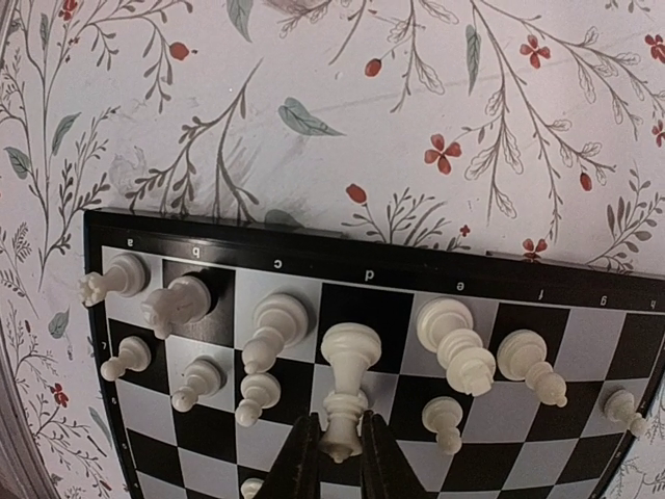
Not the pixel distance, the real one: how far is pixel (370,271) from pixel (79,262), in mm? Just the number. 146
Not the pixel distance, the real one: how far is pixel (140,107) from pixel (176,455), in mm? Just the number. 166
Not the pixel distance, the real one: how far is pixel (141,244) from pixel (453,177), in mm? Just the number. 123
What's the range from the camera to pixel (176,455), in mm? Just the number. 143
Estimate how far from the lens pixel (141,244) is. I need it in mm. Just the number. 126
